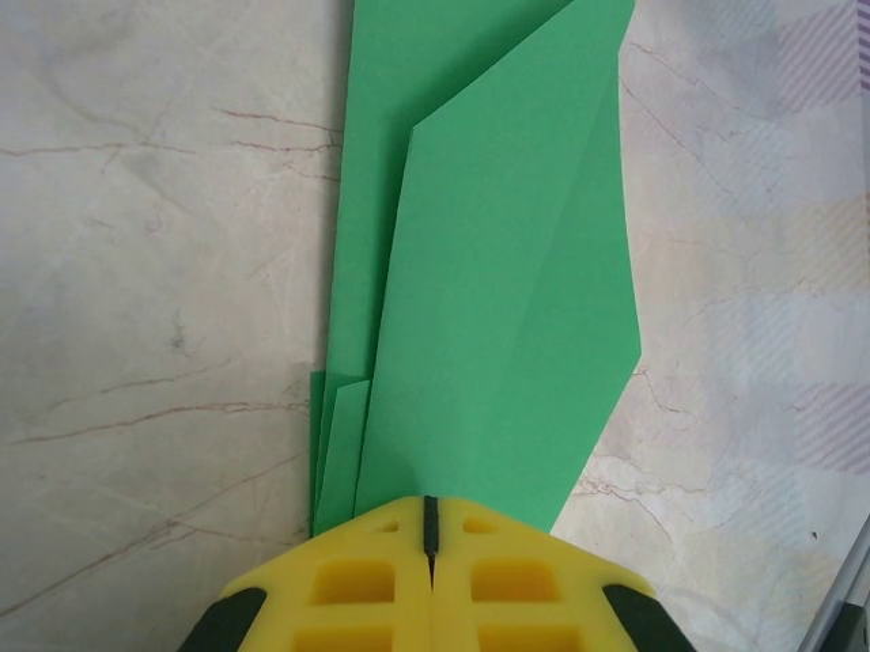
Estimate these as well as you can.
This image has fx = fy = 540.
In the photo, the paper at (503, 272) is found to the right of the gripper.
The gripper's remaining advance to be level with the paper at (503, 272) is 0.04m.
